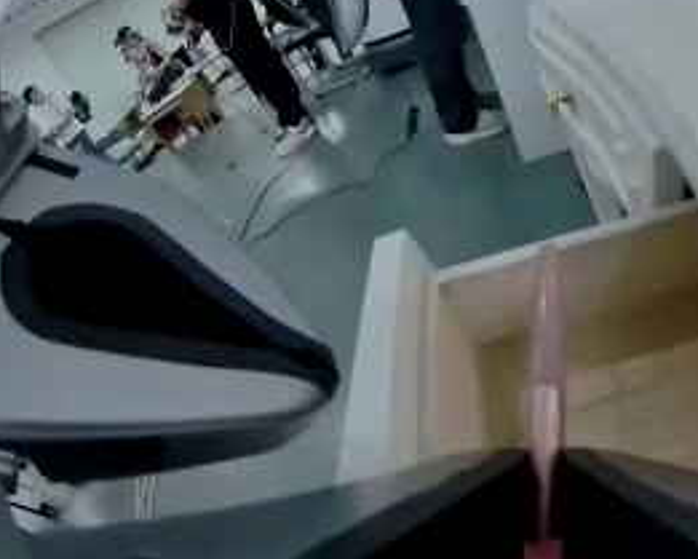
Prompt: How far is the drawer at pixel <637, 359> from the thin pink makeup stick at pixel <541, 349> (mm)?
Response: approximately 148 mm

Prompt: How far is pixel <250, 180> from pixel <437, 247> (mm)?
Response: approximately 1670 mm

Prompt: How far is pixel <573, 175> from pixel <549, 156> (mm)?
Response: approximately 152 mm

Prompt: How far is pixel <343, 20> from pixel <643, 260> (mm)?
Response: approximately 1279 mm

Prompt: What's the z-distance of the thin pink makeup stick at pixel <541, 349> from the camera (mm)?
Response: approximately 117 mm

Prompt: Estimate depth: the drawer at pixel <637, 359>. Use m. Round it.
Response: approximately 0.20 m

